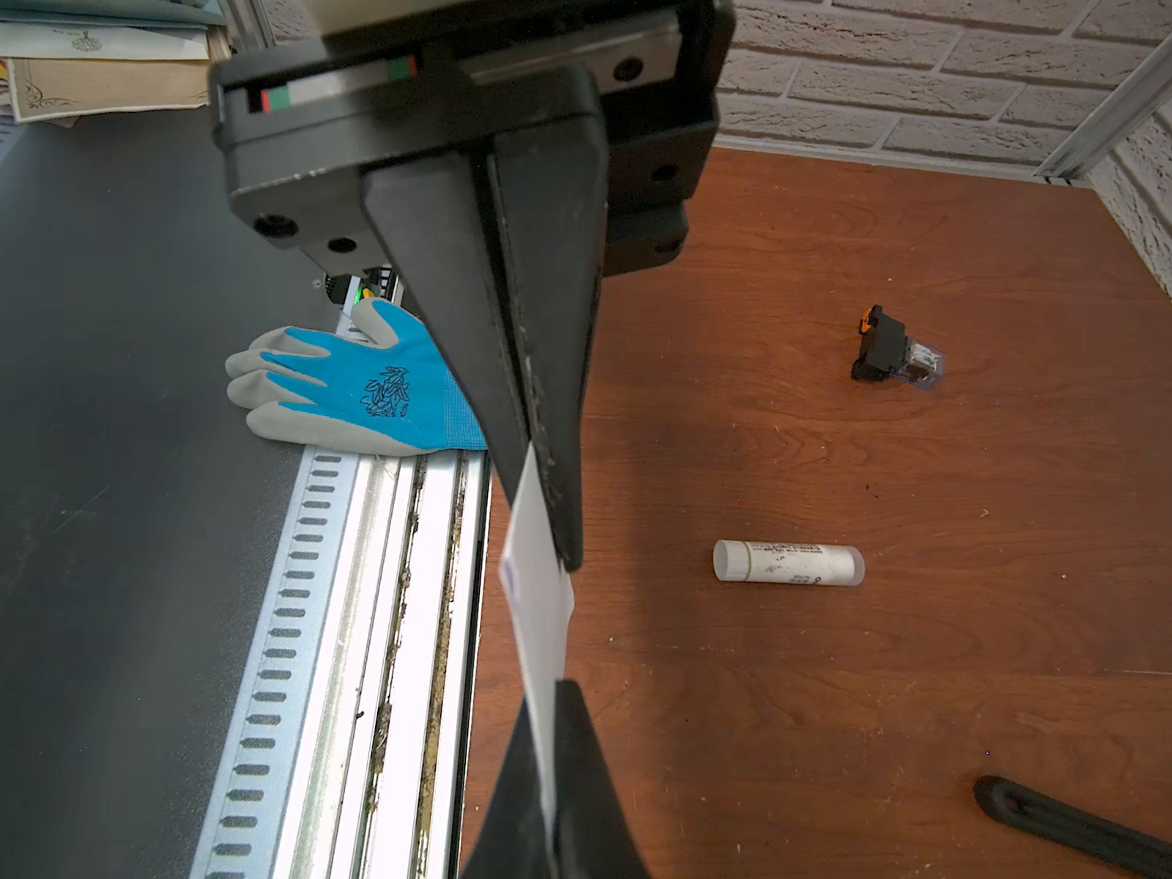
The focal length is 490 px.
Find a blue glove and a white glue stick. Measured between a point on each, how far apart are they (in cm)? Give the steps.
Blue glove: at (367, 395), depth ≈ 36.2 cm
White glue stick: at (748, 562), depth ≈ 33.2 cm
Difference across the image ≈ 28.8 cm
Depth difference = 36.2 - 33.2 = 3.0 cm
Distance = √(difference across the image² + depth difference²) = √(28.8² + 3.0²) = 29.0 cm
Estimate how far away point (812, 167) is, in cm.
57.5
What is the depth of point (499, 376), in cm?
9.4
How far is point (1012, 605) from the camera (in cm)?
36.1
